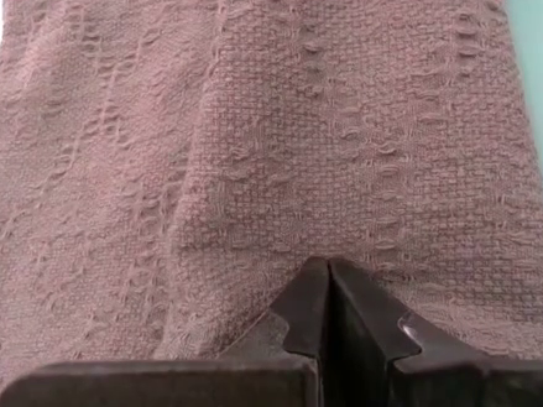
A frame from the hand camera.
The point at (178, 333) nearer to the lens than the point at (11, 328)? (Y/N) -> Y
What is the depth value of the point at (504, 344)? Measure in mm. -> 90
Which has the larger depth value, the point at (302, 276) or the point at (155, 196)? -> point at (155, 196)
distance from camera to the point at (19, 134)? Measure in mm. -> 161
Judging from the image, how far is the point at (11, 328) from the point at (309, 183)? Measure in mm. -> 113
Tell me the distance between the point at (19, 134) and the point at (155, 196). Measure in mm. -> 74
